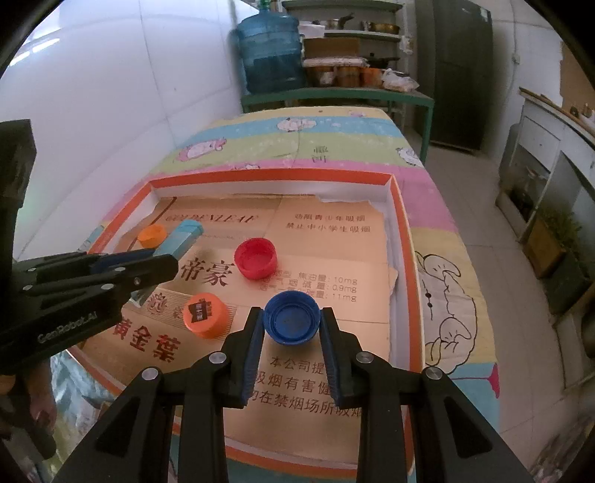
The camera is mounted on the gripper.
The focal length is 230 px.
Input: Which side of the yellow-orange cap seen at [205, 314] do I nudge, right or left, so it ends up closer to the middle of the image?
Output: Left.
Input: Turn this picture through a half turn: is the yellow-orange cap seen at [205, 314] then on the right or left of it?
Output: Right.
